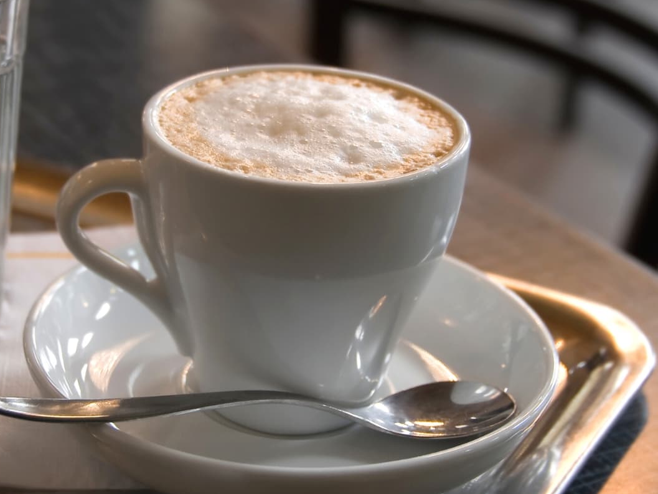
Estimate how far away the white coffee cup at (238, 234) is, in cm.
45.3
